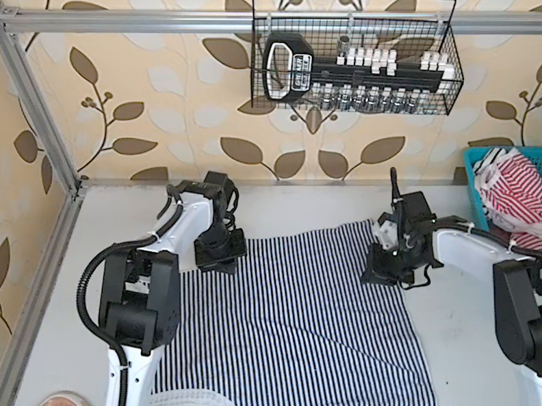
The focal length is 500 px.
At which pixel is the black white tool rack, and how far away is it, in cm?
(352, 80), 85.8 cm
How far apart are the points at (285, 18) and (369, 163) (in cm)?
42.1
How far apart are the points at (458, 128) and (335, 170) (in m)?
0.297
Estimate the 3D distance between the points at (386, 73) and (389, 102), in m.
0.070
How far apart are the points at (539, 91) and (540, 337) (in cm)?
68.5
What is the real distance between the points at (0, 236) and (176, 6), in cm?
55.9
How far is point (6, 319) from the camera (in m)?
1.000
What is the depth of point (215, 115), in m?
1.111
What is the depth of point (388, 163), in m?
1.218
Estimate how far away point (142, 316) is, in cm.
65.2
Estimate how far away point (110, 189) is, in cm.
122.9
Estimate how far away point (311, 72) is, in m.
0.854
